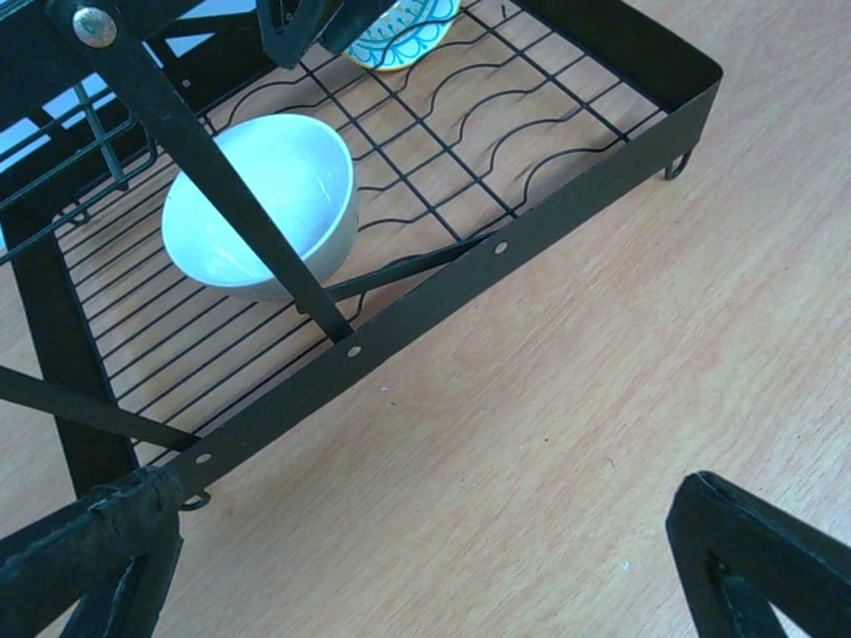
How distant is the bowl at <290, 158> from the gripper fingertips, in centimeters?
28.4 cm
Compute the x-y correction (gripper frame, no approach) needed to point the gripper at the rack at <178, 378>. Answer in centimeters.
left 17.1 cm, down 12.2 cm
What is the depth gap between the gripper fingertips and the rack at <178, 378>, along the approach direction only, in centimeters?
22.7 cm
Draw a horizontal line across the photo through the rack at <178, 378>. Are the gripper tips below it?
yes
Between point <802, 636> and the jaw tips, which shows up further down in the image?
point <802, 636>
